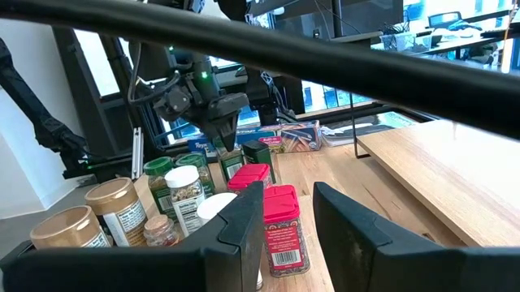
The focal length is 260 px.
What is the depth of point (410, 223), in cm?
33.2
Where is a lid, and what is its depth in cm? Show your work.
Position in the image: (181, 177)
Endpoints: (166, 181), (197, 171)
Apparent size = sqrt((197 - 166)^2 + (181 - 171)^2) = 33 px
Physical size: about 4.1 cm
Distance from the camera = focal length * physical size / apparent size = 260 * 4.1 / 33 = 32.3 cm
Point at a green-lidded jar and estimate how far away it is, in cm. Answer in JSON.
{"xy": [193, 159], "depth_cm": 47.2}
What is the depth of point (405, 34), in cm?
213.5
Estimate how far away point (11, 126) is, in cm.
235.6
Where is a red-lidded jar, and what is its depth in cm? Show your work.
Position in the image: (286, 248)
Endpoints: (274, 186), (291, 274)
Apparent size = sqrt((291 - 274)^2 + (274 - 186)^2) = 90 px
Physical size: about 9.9 cm
Distance from the camera = focal length * physical size / apparent size = 260 * 9.9 / 90 = 28.6 cm
